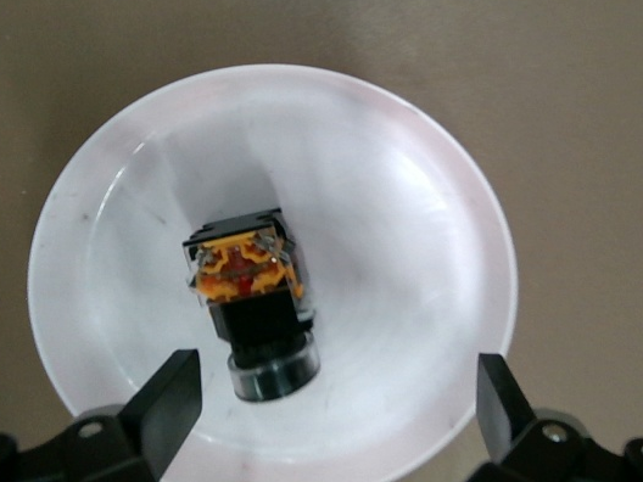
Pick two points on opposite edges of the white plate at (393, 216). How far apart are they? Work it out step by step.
Real span ≈ 18.4 cm
Edges: (29, 273), (515, 273)
Span in pixels = 515 - 29 = 486 px
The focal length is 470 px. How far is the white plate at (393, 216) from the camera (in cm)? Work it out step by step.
Distance = focal length × real span / span in pixels = 470 × 18.4 / 486 = 17.8 cm
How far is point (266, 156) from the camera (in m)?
0.181
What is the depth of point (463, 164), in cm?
17.9
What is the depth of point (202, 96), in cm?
16.7
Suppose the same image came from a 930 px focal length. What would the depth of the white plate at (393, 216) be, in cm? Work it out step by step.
Distance = focal length × real span / span in pixels = 930 × 18.4 / 486 = 35.2 cm
